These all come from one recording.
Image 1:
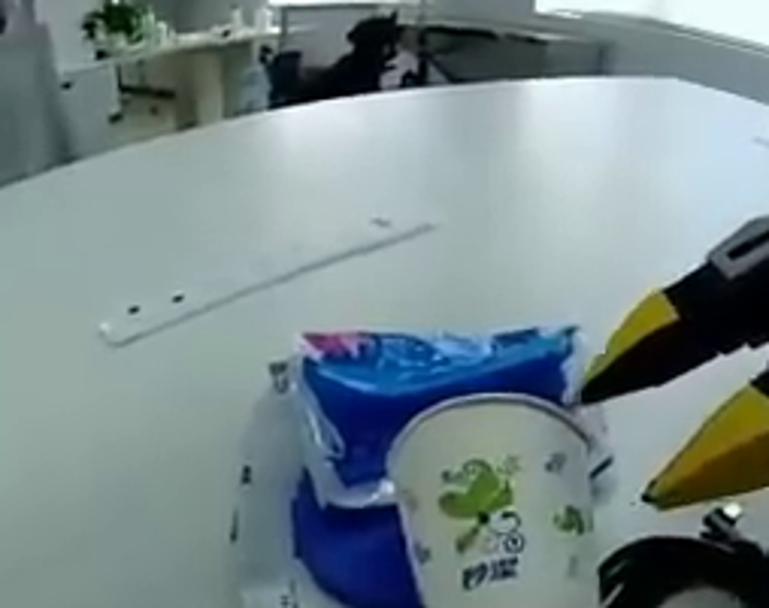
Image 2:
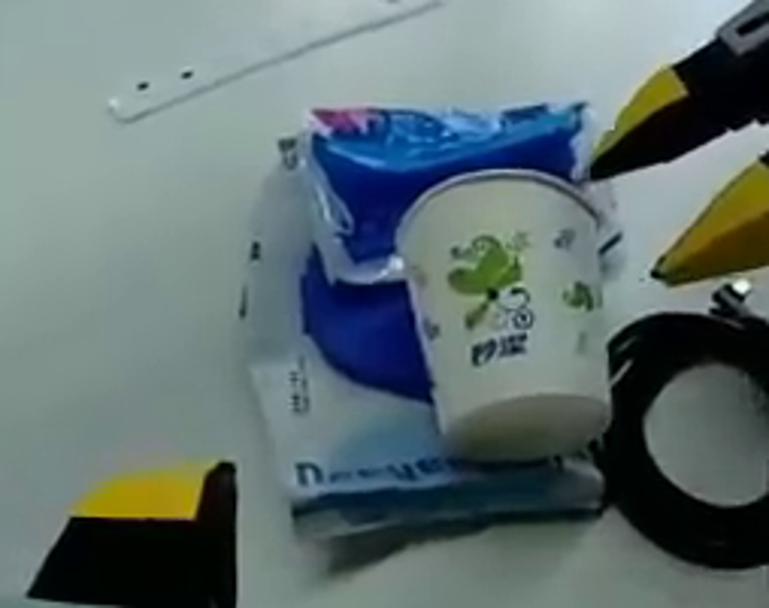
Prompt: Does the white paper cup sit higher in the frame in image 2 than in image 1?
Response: yes

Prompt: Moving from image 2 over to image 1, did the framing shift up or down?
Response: up

